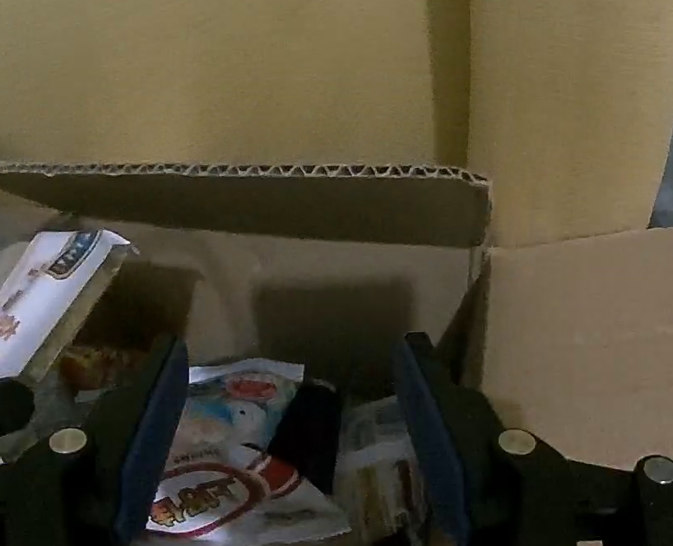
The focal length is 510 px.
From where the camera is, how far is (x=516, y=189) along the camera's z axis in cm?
20.8

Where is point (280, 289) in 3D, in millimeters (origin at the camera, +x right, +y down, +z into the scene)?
(-32, 9, 292)

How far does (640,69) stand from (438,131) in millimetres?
132

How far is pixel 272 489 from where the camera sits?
0.652 ft

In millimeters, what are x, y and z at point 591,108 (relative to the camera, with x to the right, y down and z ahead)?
(99, -59, 170)

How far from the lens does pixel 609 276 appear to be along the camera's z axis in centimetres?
19.0

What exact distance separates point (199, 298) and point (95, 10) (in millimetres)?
185

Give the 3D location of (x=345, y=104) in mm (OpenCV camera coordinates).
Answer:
(6, -94, 272)

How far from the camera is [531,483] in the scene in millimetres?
69

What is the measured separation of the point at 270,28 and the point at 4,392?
0.216 m

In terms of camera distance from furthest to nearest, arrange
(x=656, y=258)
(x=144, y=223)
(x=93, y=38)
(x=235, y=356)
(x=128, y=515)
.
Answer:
(x=235, y=356) > (x=144, y=223) > (x=93, y=38) > (x=656, y=258) > (x=128, y=515)

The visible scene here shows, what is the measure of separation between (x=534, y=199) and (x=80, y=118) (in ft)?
0.781

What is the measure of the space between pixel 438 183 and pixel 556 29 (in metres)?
0.076

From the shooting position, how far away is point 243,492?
19.6 centimetres

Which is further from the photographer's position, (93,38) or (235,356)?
(235,356)

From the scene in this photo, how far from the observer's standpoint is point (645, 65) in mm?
150

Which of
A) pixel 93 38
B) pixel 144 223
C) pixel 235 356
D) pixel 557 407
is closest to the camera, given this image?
pixel 557 407

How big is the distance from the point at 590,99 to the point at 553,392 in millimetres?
107

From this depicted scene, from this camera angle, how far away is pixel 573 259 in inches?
8.13

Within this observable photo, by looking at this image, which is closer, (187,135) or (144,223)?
(187,135)

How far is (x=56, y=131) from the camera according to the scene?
255mm

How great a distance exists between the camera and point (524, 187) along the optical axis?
206mm

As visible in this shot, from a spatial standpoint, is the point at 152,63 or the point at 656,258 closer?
the point at 656,258
